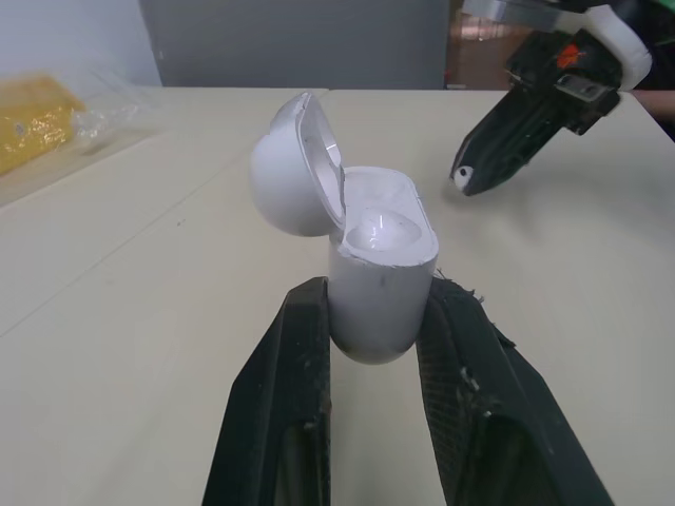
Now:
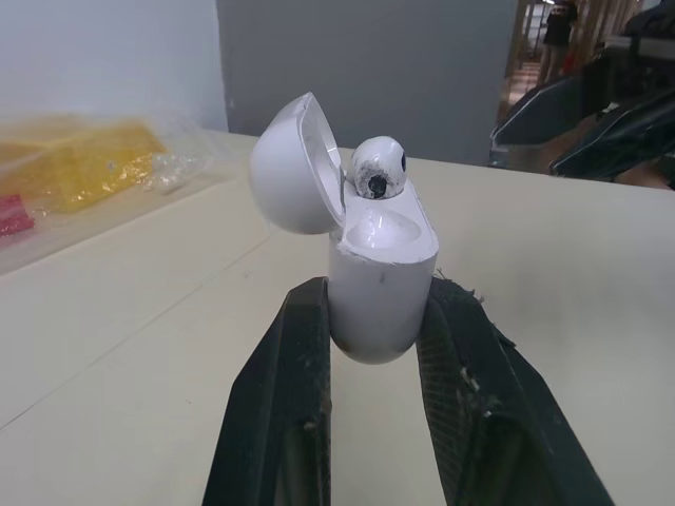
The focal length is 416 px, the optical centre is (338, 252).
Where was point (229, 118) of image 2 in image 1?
[160, 72]
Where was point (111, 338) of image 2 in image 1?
[22, 309]
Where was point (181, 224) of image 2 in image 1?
[106, 181]
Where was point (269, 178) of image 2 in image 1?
moved
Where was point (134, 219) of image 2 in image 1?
[52, 183]
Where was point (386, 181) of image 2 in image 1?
moved
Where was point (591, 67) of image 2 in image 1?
out of view
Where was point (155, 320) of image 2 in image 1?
[74, 284]
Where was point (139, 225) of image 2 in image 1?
[58, 188]
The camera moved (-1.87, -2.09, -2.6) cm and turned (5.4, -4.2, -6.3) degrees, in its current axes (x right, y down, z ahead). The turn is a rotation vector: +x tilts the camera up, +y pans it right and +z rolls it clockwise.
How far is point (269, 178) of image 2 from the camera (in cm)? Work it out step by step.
Same point in image 1: it moved, so can't triangulate
Estimated depth ~ 7.1 cm
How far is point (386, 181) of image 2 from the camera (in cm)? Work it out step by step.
Same point in image 1: it moved, so can't triangulate
Estimated depth ~ 8.0 cm
